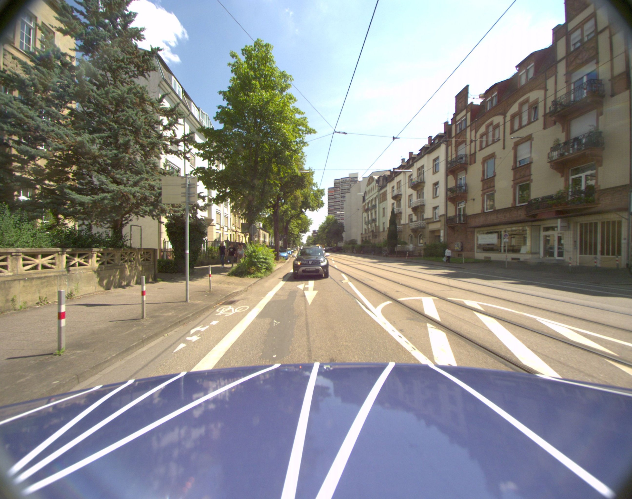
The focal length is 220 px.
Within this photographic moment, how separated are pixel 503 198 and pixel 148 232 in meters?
33.6

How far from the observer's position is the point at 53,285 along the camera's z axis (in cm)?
570

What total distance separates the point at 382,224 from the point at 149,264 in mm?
49316

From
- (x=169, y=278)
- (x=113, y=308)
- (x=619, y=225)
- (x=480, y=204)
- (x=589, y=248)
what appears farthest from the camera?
(x=480, y=204)

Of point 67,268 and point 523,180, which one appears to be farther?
point 523,180

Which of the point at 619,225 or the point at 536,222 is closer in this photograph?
the point at 619,225

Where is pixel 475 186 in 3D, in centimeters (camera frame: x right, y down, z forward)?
(1766, -729, 2470)

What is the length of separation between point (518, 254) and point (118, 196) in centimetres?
2745

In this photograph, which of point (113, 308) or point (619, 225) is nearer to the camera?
point (113, 308)

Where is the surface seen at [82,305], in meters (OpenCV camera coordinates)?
(-6.46, 1.47, 6.12)

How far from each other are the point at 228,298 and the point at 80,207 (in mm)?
4797

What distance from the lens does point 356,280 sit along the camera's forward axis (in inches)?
425

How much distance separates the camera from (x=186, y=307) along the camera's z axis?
6.12 metres

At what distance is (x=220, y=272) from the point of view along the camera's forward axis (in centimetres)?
1435

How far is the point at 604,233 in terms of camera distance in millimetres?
14499

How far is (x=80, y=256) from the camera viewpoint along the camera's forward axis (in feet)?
21.0

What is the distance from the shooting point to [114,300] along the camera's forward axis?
6.73 meters

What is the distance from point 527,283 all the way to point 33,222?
18.9 meters

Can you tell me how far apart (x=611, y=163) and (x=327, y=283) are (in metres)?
19.7

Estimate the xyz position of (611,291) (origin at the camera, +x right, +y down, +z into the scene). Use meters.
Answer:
(11.94, 1.60, 9.02)

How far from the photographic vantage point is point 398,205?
4417 cm

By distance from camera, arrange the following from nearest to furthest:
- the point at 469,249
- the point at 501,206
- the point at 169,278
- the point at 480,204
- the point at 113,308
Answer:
the point at 113,308 < the point at 169,278 < the point at 501,206 < the point at 480,204 < the point at 469,249

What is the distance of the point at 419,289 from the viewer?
834cm
